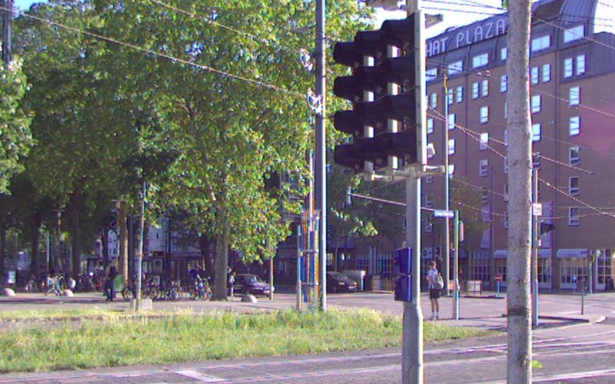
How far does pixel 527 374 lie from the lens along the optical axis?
11.6m

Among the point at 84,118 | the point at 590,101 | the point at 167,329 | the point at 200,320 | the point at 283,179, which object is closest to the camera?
the point at 167,329

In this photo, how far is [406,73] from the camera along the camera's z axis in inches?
221

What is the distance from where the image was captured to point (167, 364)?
1231 cm

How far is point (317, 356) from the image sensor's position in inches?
530

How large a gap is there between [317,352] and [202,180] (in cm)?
2411

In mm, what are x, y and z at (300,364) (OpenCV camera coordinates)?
(-128, 2718, 12343)

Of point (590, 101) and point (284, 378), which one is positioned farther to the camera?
point (590, 101)

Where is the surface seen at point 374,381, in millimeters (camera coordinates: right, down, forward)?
(923, 2513, 10391)

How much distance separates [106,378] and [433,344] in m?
7.52

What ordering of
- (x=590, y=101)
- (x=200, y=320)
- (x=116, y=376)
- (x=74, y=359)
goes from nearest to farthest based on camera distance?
1. (x=116, y=376)
2. (x=74, y=359)
3. (x=200, y=320)
4. (x=590, y=101)

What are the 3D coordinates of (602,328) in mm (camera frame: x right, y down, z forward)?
(7858, 3512, 20323)

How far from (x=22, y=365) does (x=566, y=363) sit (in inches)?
354

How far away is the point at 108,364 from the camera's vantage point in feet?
39.8

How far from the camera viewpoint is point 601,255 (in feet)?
263

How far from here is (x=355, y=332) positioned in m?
17.6

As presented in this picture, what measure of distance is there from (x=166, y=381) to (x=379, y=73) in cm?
621

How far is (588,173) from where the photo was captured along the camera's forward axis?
72.3 meters

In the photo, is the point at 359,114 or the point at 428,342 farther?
the point at 428,342

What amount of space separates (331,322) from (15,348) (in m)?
8.11

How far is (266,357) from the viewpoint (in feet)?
43.8

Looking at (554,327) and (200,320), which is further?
(554,327)

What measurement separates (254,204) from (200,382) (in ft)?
87.9
